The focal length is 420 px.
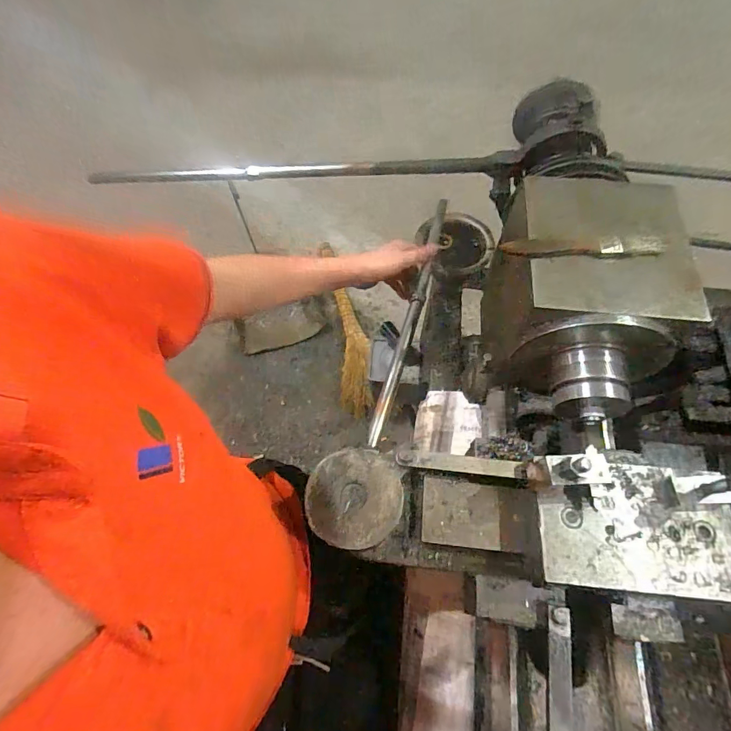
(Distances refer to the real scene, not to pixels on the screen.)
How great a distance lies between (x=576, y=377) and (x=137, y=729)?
40.7 cm

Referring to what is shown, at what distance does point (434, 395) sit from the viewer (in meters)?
0.663

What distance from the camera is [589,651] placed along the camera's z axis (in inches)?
16.95

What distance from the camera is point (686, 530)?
1.268 ft

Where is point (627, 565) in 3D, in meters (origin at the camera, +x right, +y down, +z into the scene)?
(0.234, 0.179, 0.374)

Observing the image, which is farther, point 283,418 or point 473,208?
point 283,418

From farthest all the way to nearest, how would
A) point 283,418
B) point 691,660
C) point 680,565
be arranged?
point 283,418, point 691,660, point 680,565

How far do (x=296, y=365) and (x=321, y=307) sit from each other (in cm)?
27.0

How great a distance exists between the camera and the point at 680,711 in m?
0.488

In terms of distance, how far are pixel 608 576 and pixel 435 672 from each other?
245 mm

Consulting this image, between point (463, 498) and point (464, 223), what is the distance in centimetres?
51.8

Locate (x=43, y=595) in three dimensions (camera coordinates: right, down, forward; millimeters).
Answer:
(-131, 94, 171)

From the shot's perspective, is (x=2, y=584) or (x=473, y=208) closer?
(x=2, y=584)

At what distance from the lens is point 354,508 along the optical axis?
424mm

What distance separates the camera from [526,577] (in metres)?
0.414

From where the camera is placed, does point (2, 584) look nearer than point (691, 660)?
Yes

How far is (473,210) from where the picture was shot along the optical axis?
2.353 ft

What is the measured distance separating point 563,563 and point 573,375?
172mm

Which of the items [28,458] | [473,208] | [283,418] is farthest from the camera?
[283,418]

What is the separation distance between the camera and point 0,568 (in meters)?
0.165

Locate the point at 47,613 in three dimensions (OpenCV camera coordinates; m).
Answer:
(-0.129, 0.101, 0.170)

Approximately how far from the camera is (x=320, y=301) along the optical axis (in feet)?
5.288
